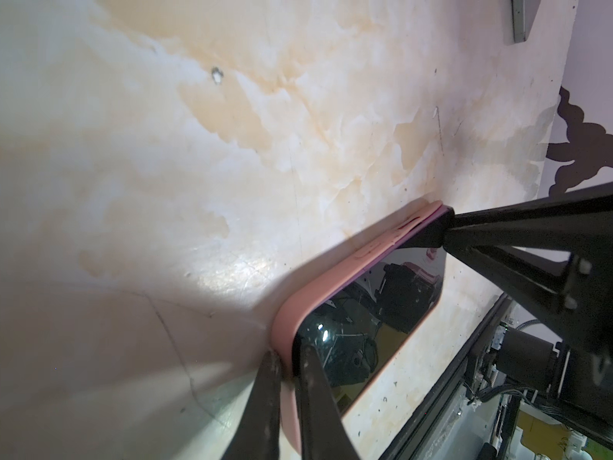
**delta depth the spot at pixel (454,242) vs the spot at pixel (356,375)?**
Approximately 44 mm.

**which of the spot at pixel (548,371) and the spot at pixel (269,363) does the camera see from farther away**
The spot at pixel (548,371) is deeper.

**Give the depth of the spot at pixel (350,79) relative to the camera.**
103 mm.

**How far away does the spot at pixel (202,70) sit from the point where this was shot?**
It's about 63 mm away.

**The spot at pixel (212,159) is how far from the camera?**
I'd estimate 70 mm.

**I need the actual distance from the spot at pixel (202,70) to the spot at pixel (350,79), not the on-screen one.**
About 63 mm.

